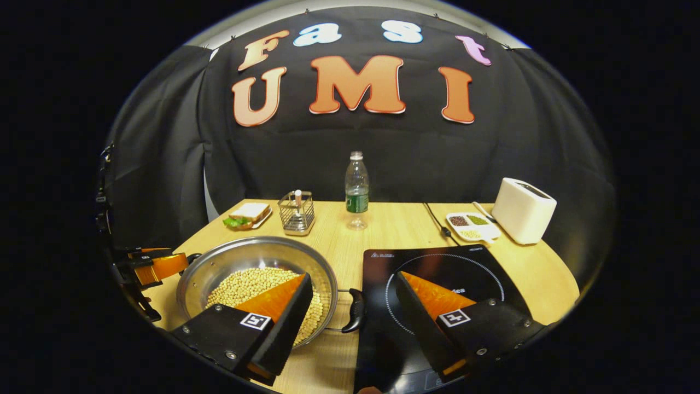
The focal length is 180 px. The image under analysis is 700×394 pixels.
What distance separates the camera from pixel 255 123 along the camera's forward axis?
1.985ft

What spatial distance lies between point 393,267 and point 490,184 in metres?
0.72

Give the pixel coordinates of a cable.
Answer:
(437, 222)

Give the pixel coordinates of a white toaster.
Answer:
(522,210)

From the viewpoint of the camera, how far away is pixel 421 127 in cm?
58.4

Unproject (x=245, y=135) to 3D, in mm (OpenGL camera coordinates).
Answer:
(-463, 328, -624)

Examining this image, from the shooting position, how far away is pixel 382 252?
0.32m

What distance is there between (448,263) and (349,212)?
0.29 m

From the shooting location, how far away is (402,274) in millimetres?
140

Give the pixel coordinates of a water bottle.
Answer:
(356,189)

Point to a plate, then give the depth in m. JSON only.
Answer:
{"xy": [262, 220], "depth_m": 0.517}

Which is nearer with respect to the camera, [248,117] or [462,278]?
[462,278]

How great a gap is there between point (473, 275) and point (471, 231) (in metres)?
0.23

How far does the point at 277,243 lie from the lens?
31.4 centimetres

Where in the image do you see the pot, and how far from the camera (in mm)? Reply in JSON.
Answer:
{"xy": [246, 257], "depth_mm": 300}

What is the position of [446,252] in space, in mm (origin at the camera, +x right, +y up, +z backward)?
(188, -113, -295)

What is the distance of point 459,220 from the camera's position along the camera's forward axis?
47.3 centimetres

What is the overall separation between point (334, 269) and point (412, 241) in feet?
0.70

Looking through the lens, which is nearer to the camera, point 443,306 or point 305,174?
point 443,306

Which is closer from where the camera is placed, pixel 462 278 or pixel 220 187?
pixel 462 278

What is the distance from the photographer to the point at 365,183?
45.1cm

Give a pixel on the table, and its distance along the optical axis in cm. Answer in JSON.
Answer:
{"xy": [394, 224], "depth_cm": 51.0}

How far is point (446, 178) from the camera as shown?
654mm
